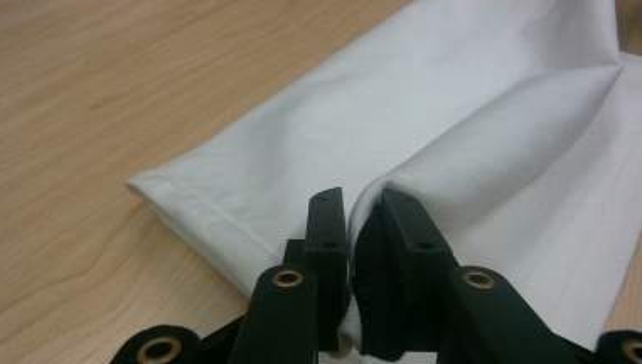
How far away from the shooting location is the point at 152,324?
5.90 inches

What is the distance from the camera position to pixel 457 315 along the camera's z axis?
0.199ft

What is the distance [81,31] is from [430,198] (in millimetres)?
340

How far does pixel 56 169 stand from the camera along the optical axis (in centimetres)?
20.7

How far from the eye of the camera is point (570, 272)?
0.163 m

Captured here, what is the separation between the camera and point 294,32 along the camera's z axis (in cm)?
31.6

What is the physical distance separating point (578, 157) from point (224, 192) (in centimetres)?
19.9

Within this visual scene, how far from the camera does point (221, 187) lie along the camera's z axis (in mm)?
179

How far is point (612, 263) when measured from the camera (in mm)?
166

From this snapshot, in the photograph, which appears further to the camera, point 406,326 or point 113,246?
point 113,246

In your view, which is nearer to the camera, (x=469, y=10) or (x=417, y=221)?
(x=417, y=221)

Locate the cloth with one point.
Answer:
(474, 113)

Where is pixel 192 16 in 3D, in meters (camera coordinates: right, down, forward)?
(-0.117, -0.151, 0.337)

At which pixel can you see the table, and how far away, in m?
(69,113), 0.241 m

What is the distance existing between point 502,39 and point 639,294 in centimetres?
17.8

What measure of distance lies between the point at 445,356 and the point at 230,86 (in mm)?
237

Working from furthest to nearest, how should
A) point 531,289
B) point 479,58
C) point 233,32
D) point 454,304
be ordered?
point 233,32 → point 479,58 → point 531,289 → point 454,304

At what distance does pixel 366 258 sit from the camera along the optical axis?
0.092m

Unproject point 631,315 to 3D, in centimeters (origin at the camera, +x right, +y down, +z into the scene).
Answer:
(13.1, 5.7, 15.1)
